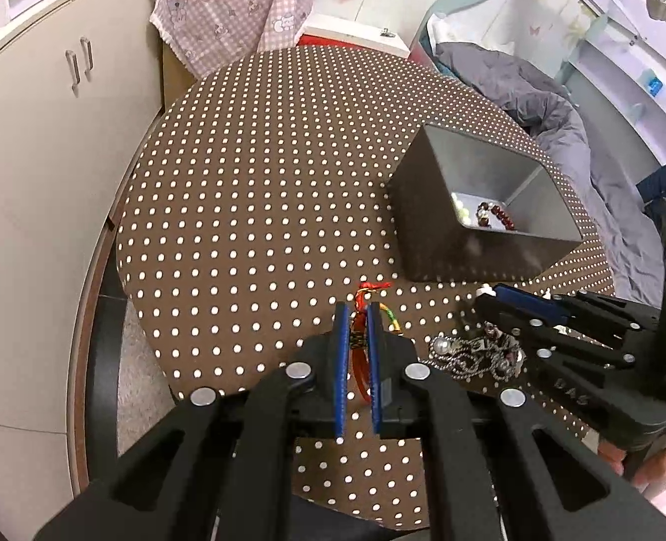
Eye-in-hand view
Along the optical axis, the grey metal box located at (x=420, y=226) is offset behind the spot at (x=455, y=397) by 4.9 inches.
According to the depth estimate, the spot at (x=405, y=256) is 8.3 inches from the camera.
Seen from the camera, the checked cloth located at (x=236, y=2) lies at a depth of 25.8 inches.
